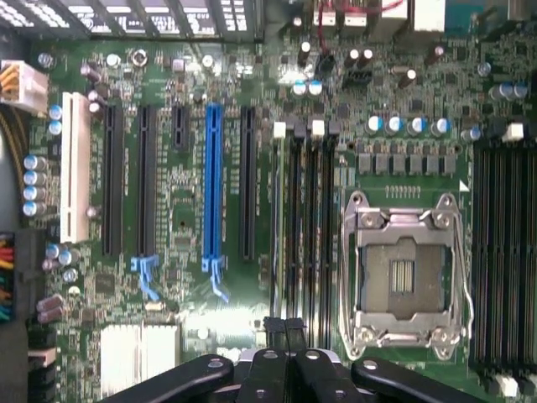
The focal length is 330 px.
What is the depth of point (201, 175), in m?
0.203
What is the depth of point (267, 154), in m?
0.203
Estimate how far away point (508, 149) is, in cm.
19.7
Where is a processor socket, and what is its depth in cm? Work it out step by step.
Position in the image: (407, 273)
Endpoints: (405, 345), (406, 208)
Apparent size = sqrt((406 - 405)^2 + (345 - 208)^2) = 137 px
True size: about 8.4 cm
Depth = focal length * true size / apparent size = 330 * 8.4 / 137 = 20.2 cm
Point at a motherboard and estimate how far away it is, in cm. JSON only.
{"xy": [228, 186], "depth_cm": 20.3}
